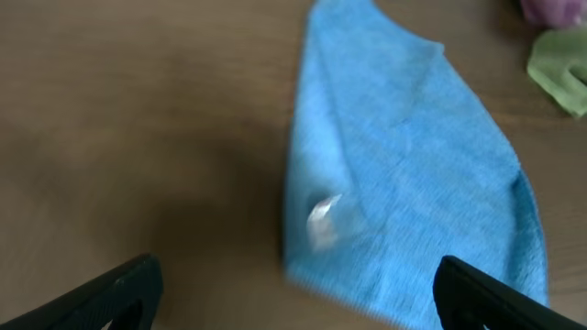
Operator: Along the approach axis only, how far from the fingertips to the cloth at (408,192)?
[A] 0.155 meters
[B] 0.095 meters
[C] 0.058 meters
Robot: [A] 0.155 meters
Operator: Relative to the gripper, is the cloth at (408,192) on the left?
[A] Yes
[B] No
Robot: [B] No
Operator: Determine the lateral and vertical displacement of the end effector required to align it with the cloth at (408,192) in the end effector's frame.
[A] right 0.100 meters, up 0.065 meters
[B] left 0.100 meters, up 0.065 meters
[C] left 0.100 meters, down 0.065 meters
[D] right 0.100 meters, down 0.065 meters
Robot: [D] right 0.100 meters, down 0.065 meters
